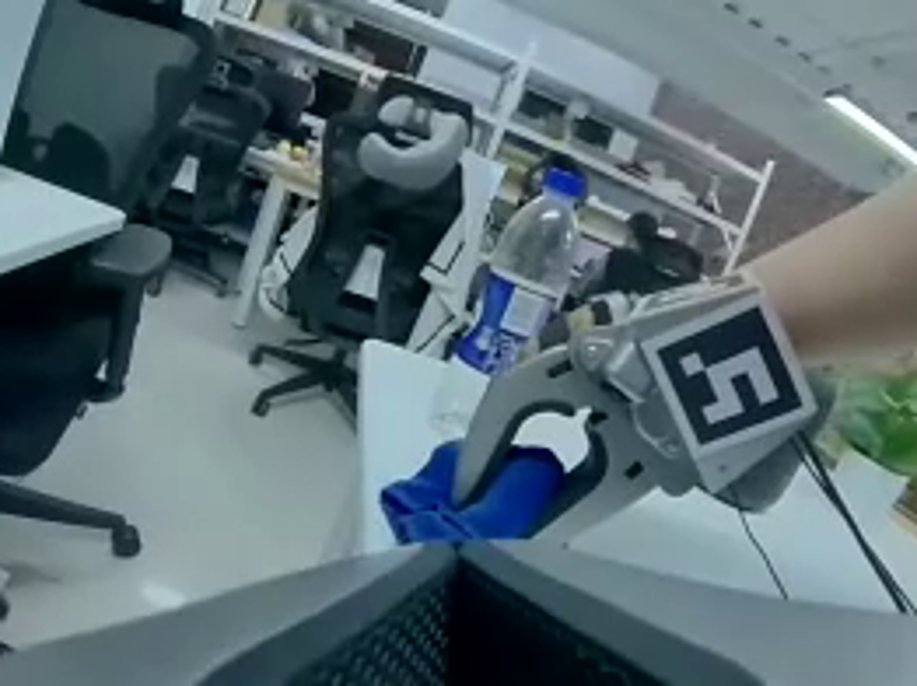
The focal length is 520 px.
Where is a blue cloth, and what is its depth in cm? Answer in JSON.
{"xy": [512, 505], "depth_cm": 27.1}
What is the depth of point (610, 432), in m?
0.262
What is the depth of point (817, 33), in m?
3.029
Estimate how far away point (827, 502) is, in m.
0.598
